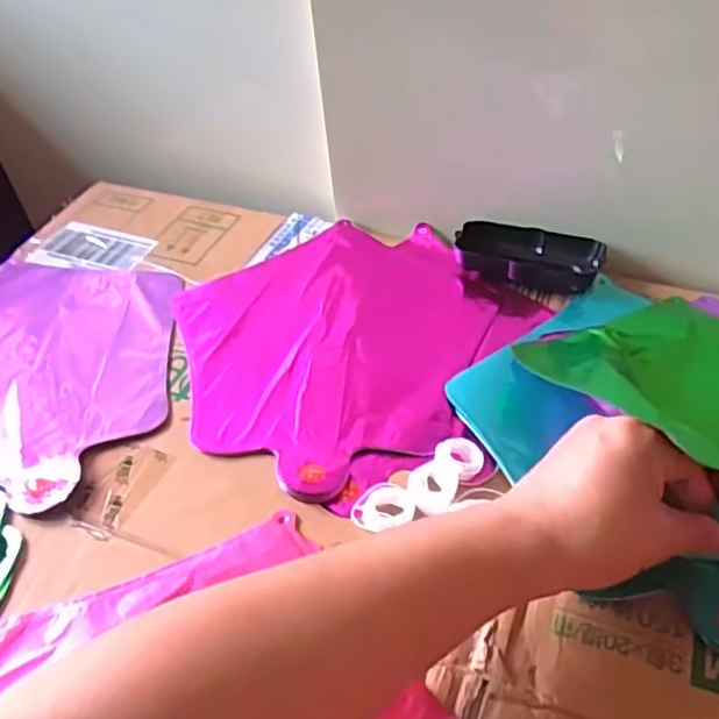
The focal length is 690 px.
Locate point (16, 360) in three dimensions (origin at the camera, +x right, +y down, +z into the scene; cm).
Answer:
(-25.4, 0.0, 51.3)

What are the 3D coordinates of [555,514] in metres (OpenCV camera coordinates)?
(0.084, 0.067, 0.298)

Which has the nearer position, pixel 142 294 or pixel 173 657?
pixel 173 657

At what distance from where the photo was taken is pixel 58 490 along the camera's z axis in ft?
1.381

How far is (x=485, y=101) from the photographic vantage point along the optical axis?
0.714 m

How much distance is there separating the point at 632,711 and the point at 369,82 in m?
0.557

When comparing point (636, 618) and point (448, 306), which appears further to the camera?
point (448, 306)

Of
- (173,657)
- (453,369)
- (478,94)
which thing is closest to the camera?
(173,657)

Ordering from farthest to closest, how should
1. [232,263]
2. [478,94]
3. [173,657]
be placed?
[478,94], [232,263], [173,657]

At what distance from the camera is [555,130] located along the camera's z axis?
2.410 ft

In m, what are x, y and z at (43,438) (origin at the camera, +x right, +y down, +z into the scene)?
(-0.206, 0.051, 0.451)

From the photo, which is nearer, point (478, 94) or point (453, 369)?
point (453, 369)

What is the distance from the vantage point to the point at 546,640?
34.3 cm

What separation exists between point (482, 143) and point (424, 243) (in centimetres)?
19.9

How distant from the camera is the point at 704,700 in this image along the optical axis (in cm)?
31.9

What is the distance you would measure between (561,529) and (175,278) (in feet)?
1.291

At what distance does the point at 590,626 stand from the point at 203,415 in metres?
0.265

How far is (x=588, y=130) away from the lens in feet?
2.421

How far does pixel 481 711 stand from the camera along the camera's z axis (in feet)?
1.059

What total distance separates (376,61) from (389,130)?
0.212ft

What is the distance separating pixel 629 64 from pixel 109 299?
1.884ft

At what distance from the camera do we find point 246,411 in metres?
0.459

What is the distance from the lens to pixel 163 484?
1.399 feet
